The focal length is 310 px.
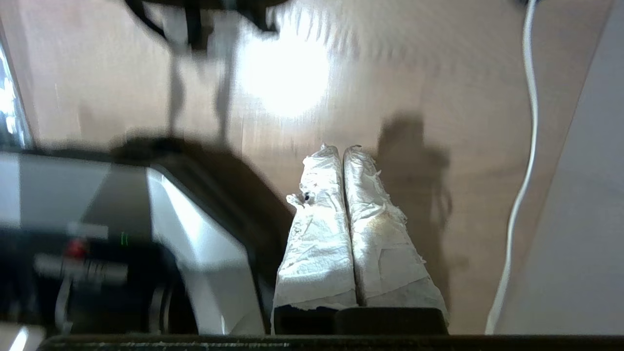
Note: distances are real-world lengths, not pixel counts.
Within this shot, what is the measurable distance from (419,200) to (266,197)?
32.1cm

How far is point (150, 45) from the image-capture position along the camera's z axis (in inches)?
23.35

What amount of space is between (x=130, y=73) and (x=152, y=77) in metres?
0.045

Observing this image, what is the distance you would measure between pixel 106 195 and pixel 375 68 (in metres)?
0.477

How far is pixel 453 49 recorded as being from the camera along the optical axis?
1.846 feet

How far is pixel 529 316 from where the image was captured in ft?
2.057

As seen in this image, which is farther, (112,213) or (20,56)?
(20,56)

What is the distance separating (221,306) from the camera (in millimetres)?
449

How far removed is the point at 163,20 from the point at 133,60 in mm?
98

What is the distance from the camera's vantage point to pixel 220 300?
446 millimetres

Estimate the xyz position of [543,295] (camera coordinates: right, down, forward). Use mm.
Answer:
(441, 227, 598)

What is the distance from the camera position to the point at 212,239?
417mm

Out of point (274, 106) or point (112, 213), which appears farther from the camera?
point (274, 106)

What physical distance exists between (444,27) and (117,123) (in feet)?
2.159

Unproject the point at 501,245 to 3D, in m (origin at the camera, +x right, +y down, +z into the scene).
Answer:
(0.407, 0.150, 0.678)

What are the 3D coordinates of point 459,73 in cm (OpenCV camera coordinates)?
(26.8, -18.9, 57.4)

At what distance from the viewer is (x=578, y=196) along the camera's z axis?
1.770ft

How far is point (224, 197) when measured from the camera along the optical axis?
476 millimetres

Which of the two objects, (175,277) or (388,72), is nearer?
(175,277)

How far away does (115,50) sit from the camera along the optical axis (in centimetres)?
60.0

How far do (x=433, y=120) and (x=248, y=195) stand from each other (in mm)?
403
